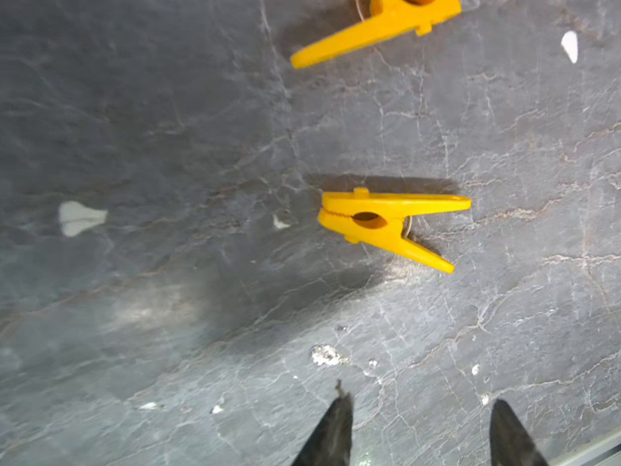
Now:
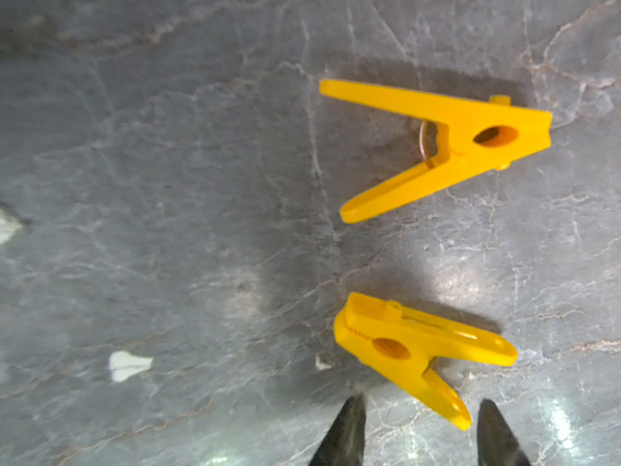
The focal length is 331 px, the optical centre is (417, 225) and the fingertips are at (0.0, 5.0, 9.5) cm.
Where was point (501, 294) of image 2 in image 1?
[434, 160]
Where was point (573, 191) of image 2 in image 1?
[484, 69]
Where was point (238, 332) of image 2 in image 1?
[197, 185]
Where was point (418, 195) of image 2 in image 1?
[358, 43]
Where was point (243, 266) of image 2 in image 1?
[199, 116]
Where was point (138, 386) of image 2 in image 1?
[91, 241]
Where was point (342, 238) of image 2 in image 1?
[293, 95]
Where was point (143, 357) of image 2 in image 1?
[97, 209]
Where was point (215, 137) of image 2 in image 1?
out of view
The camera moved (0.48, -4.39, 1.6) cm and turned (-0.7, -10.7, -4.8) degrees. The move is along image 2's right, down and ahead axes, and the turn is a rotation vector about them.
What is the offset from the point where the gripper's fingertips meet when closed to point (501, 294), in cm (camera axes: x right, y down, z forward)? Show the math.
Match in image 1: (434, 160)
Lens distortion: small
Corrected for the turn = (434, 160) rotated by (0.7, 10.7, 4.8) degrees = (503, 158)
Parallax in y = 158 - 294 = -136 px
Pixels from centre = 158 - 225 = -67 px
Depth = (focal length × move down - pixels from centre × move ahead) / parallax = (331 × (-4.39) - (-67) × 1.6) / (-136) = (-1453.09 - (-107.2)) / (-136) = -1345.89 / (-136) = 9.9 cm
Right of the camera ≈ 2.5 cm
Down from the camera ≈ 1.9 cm
Offset = (right, down, depth) - fingertips = (2.5, 1.9, 9.9) - (0.0, 5.0, 9.5) = (2.5, -3.1, 0.4) cm
Would the fingertips close on that exact spot? no
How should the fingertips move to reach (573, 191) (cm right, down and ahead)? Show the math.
Match in image 1: (484, 69)
Lens distortion: small
Corrected for the turn = (484, 69) rotated by (0.7, 10.7, 4.8) degrees = (567, 63)
Parallax in y = 63 - 191 = -128 px
Pixels from centre = 63 - 225 = -162 px
Depth = (focal length × move down - pixels from centre × move ahead) / parallax = (331 × (-4.39) - (-162) × 1.6) / (-128) = (-1453.09 - (-259.2)) / (-128) = -1193.89 / (-128) = 9.3 cm
Right of the camera = (x - centre x) × depth / focal length = (573 - 417) × 9.3 / 331 = 4.4 cm
Down from the camera = (y - centre y) × depth / focal length = (191 - 225) × 9.3 / 331 = -1.0 cm
Offset = (right, down, depth) - fingertips = (4.4, -1.0, 9.3) - (0.0, 5.0, 9.5) = (4.4, -6.0, -0.2) cm
Would the fingertips close on that exact spot? no
